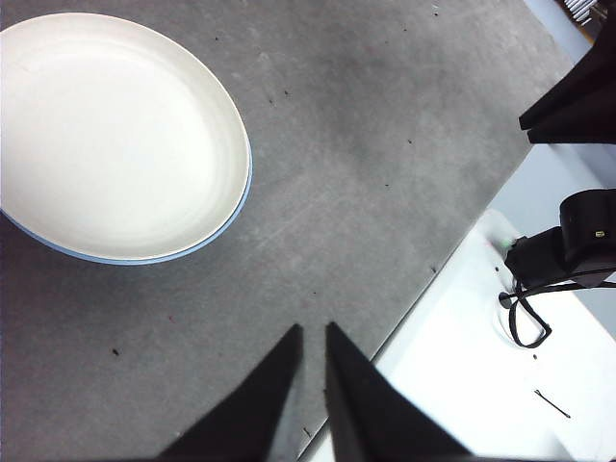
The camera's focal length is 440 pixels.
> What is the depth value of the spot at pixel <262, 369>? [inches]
Close to 3.7 in.
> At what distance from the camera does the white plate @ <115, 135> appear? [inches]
Depth: 13.1 in.
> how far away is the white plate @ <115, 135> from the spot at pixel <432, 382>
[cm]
I'd say 35.4 cm.
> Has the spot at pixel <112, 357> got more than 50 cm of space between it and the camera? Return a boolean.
false
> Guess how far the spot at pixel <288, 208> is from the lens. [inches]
Estimated at 16.4 in.
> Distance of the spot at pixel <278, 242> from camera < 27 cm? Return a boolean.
false
